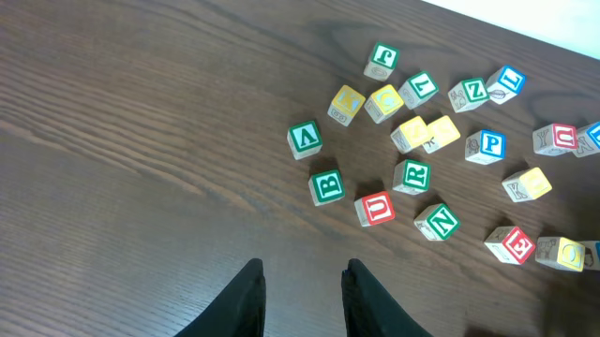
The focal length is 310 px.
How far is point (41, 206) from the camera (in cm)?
31.8
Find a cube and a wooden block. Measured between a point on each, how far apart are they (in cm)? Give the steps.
Cube: at (509, 243), depth ~ 32.4 cm
Wooden block: at (559, 252), depth ~ 32.8 cm
Difference in the image plane ~ 5.8 cm
Depth difference = 32.8 - 32.4 = 0.4 cm
Straight-line distance = sqrt(difference in the image plane**2 + depth difference**2) = sqrt(5.8**2 + 0.4**2) = 5.8 cm
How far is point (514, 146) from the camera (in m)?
0.39
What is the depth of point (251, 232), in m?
0.33
